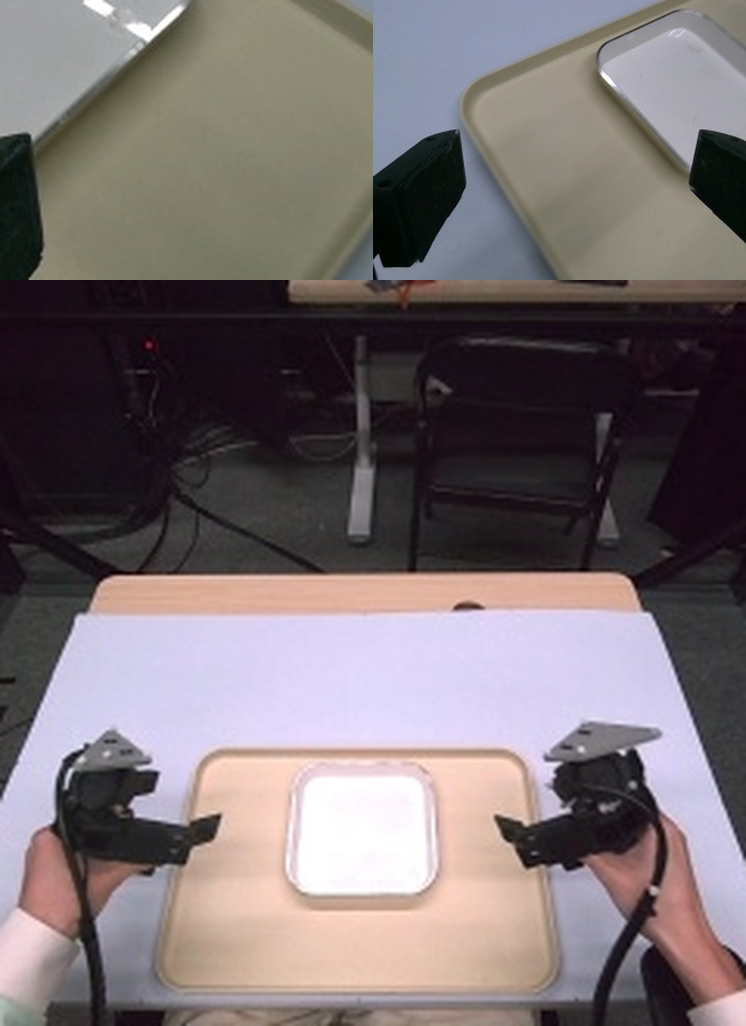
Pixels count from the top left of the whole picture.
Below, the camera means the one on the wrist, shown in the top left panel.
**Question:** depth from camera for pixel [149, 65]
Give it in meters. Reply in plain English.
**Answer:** Roughly 0.229 m.

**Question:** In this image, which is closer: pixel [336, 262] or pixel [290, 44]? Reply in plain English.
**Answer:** Going with pixel [336, 262].

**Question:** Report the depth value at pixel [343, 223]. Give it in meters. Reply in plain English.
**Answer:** Roughly 0.194 m from the viewpoint.

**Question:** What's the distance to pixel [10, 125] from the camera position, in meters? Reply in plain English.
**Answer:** Roughly 0.222 m.

